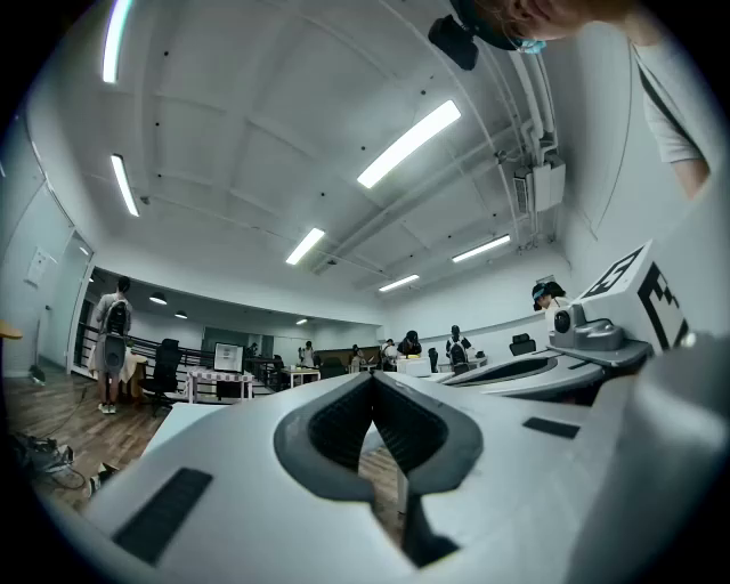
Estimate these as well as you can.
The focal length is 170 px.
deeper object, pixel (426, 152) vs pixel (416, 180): pixel (416, 180)
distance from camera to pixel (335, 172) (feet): 7.3
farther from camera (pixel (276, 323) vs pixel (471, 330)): pixel (276, 323)
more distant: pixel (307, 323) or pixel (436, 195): pixel (307, 323)
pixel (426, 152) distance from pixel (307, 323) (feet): 19.7
